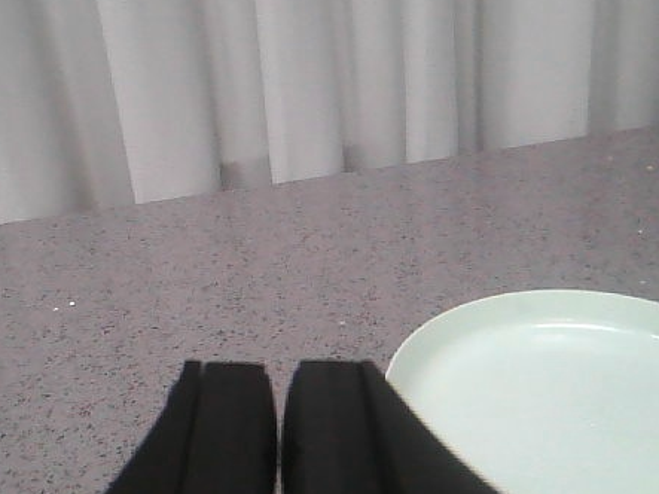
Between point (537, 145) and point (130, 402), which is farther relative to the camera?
point (537, 145)

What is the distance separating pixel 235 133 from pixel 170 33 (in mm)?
119

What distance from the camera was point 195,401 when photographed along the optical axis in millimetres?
99

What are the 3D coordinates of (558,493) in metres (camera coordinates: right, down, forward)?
(0.098, 0.105, 0.323)

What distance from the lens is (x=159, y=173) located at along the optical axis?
680 millimetres

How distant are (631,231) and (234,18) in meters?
0.38

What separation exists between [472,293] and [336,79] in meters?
0.29

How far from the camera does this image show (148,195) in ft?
2.25

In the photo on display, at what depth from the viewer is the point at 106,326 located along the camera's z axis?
48.9cm

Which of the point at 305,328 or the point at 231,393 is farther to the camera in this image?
the point at 305,328

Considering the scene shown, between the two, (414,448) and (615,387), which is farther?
(615,387)

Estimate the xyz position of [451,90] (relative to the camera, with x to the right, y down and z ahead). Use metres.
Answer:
(0.113, -0.147, 0.691)

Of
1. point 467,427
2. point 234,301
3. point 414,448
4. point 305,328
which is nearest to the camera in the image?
point 414,448

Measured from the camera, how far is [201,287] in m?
0.52

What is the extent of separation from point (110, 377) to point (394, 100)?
0.39m

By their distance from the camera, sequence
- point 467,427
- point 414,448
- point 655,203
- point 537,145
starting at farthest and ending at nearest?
point 537,145 > point 655,203 > point 467,427 > point 414,448

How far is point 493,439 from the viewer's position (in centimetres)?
35.4

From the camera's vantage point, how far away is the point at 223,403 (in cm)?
9.9

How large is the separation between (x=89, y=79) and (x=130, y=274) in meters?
0.22

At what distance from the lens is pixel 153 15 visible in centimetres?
62.1

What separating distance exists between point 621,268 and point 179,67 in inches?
15.72

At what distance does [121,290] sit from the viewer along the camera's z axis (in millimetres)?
533

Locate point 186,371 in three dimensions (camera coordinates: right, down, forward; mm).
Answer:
(-21, 19, 108)
